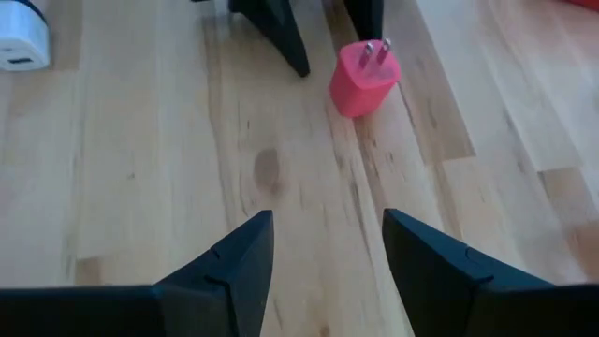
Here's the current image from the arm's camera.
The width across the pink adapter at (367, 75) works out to 2 inches.
